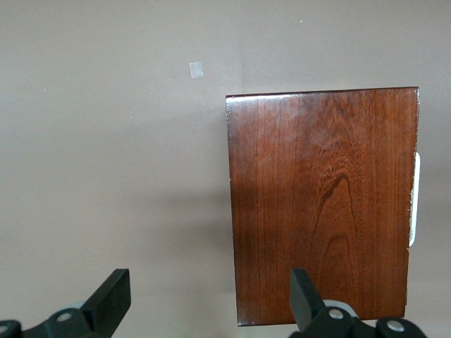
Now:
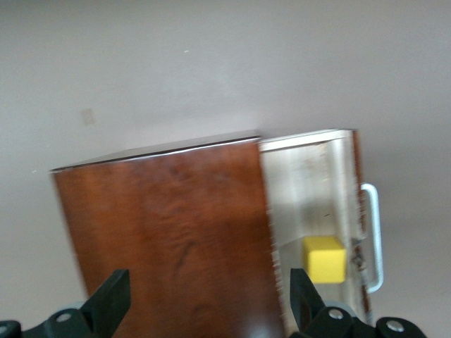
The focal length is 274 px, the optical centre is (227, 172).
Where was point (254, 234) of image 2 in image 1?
[398, 173]
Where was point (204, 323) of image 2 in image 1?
[336, 253]
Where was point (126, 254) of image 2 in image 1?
[280, 182]
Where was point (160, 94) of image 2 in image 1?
[270, 57]
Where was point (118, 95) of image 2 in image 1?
[230, 52]
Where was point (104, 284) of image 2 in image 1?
on the gripper
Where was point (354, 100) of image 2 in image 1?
[441, 84]
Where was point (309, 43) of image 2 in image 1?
[411, 28]
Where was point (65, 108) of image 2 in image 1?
[175, 57]
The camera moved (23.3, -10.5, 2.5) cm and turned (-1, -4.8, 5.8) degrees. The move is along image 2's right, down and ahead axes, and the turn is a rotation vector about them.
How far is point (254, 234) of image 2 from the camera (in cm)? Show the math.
Same point in image 1: (398, 173)
Lens distortion: small
Without the rotation = (398, 173) rotated by (1, 4.8, -5.8) degrees = (431, 149)
Disparity in x = 431 - 254 = 177 px
Pixels from centre = 431 - 227 = 204 px
Depth = (focal length * move right - pixels from centre * move ahead) / disparity = (274 * 23.3 - 204 * 2.5) / 177 = (6384.2 - 510) / 177 = 5874.2 / 177 = 33.2 cm
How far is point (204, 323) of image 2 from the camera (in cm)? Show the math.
Same point in image 1: (336, 253)
Lens distortion: small
Without the rotation = (336, 253) rotated by (1, 4.8, -5.8) degrees = (371, 238)
Disparity in x = 371 - 204 = 167 px
Pixels from centre = 371 - 227 = 144 px
Depth = (focal length * move right - pixels from centre * move ahead) / disparity = (274 * 23.3 - 144 * 2.5) / 167 = (6384.2 - 360) / 167 = 6024.2 / 167 = 36.1 cm
